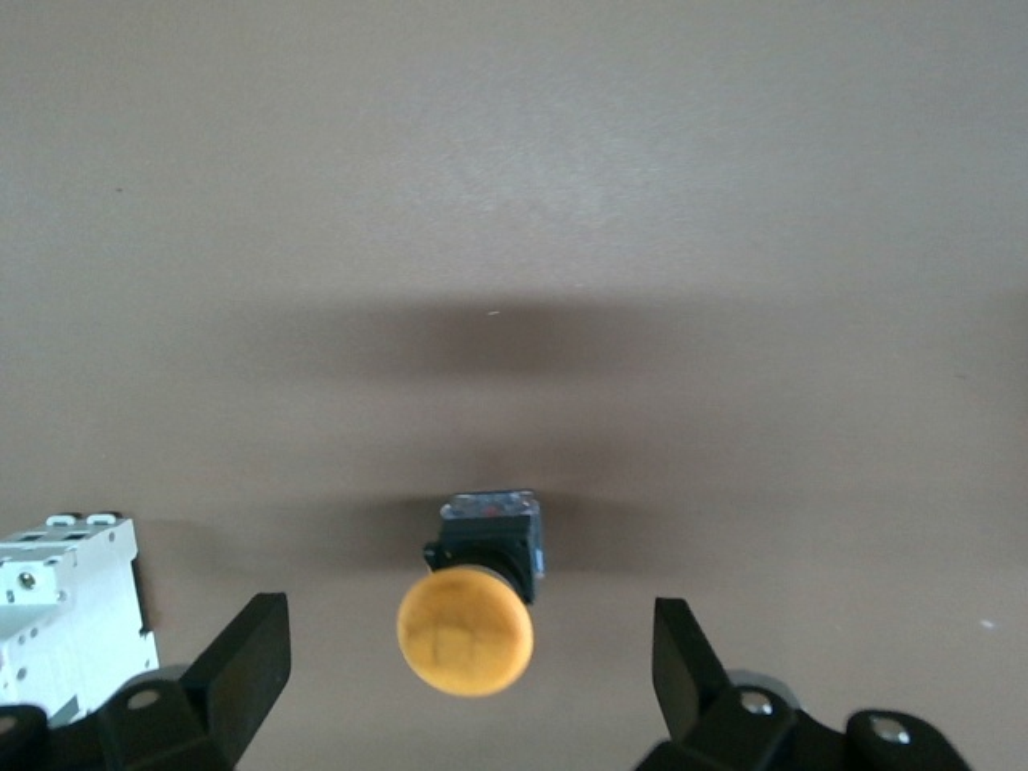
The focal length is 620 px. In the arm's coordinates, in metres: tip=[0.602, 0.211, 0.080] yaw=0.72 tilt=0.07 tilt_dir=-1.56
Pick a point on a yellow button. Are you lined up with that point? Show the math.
Yellow button: pixel (461, 622)
Going straight down, the gripper lands at: (479, 600)
Offset right in the picture ≈ -0.005 m
Offset up in the picture ≈ -0.006 m
Picture right, in the arm's axes = (cos(yaw), sin(yaw)) = (cos(0.72), sin(0.72)) = (0.752, 0.659)
Picture up, in the arm's axes = (-sin(yaw), cos(yaw)) = (-0.659, 0.752)
Move = offset right × picture right + offset up × picture up = -0.005 × (0.752, 0.659) + (-0.006) × (-0.659, 0.752) = (0.000, -0.008) m
New position = tip + move = (0.602, 0.211) + (0.000, -0.008) = (0.602, 0.203) m
Length of the move = √(0.000² + (-0.008)²) = 0.008 m
Lined up (within 0.02 m)? 0.008 < 0.02, so yes
